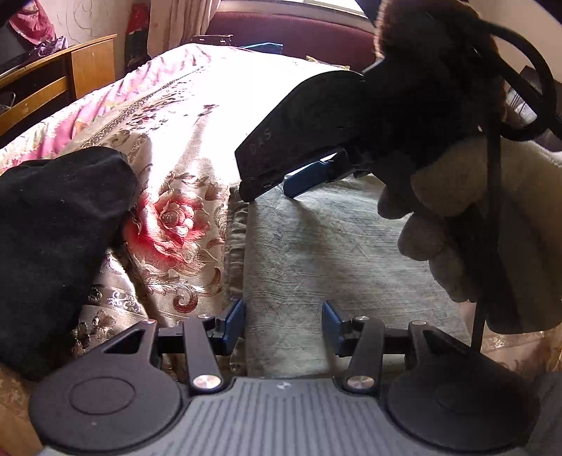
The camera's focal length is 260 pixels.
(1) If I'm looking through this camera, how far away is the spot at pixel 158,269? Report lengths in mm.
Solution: 195 mm
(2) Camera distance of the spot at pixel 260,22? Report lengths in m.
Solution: 1.500 m
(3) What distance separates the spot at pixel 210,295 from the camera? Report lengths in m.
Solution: 0.195 m
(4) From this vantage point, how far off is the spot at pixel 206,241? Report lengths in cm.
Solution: 21.9 cm
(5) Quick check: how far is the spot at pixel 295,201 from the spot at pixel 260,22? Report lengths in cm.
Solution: 212.6 cm
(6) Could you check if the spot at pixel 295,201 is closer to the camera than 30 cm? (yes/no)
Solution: yes
